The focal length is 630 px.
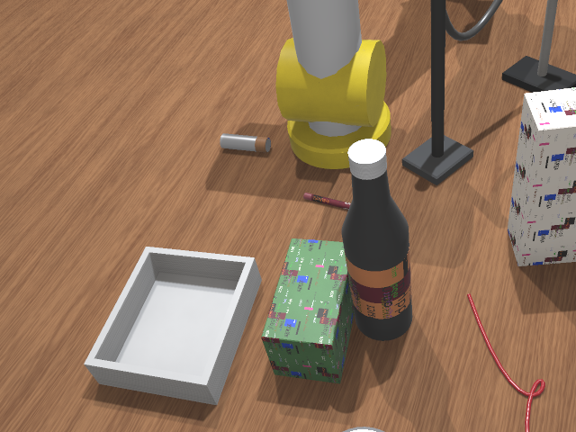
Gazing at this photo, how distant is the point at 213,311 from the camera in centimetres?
70.1

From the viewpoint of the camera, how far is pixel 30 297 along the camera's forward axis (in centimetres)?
76.7

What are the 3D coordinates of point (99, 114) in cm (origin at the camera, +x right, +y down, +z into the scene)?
(-30.5, -16.4, 101.6)

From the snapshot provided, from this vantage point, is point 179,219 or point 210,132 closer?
point 179,219

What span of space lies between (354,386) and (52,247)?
44.4 centimetres

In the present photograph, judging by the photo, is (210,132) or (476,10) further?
(476,10)

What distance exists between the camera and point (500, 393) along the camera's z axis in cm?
58.4

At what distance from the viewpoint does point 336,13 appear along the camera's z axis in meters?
0.70

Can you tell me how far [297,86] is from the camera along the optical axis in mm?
775

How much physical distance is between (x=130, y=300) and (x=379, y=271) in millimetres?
293

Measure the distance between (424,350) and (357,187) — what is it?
21.0 centimetres

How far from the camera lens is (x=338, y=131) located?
81.9 centimetres

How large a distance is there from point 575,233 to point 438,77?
224 millimetres

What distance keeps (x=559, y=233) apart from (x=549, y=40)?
1.059 ft

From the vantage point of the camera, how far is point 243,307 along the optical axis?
67.4 centimetres

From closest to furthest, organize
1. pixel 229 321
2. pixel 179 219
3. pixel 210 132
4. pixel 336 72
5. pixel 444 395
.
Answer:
pixel 444 395, pixel 229 321, pixel 336 72, pixel 179 219, pixel 210 132

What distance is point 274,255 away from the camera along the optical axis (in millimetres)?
748

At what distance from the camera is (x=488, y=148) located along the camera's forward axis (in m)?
0.81

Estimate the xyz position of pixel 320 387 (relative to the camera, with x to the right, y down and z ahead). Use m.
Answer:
(0.032, 0.169, 0.619)

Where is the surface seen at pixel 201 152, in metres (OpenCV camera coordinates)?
(-0.125, -0.091, 0.905)

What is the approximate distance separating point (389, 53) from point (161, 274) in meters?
0.52

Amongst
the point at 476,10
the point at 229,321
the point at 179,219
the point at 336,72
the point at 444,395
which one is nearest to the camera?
the point at 444,395

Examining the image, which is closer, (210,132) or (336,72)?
(336,72)
